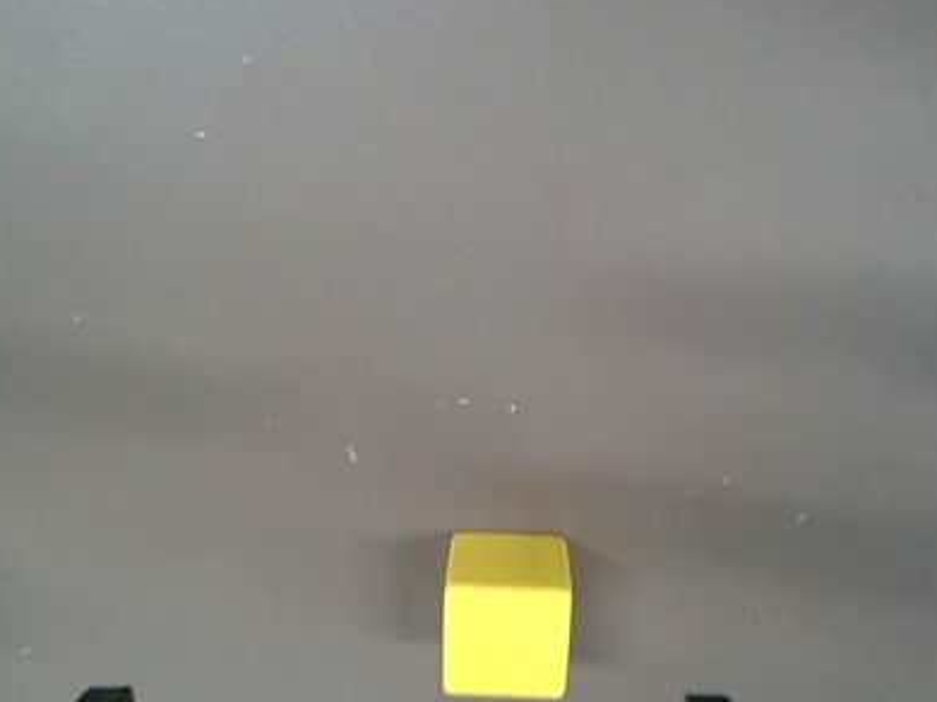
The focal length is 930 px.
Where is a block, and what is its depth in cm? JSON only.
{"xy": [508, 597], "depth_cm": 36.6}
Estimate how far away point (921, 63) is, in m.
0.346
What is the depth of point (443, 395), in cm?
39.6
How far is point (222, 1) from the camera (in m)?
0.356
